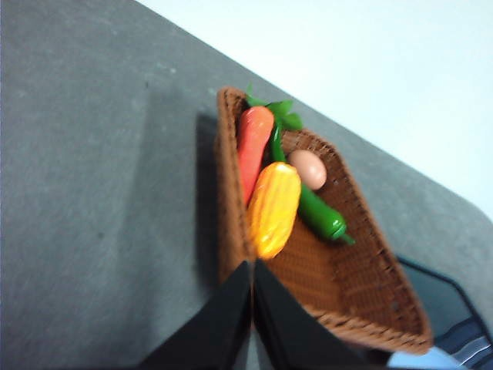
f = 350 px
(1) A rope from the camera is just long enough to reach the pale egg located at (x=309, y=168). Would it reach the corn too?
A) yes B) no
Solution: A)
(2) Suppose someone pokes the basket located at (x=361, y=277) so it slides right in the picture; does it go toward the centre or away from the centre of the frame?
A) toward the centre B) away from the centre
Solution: B)
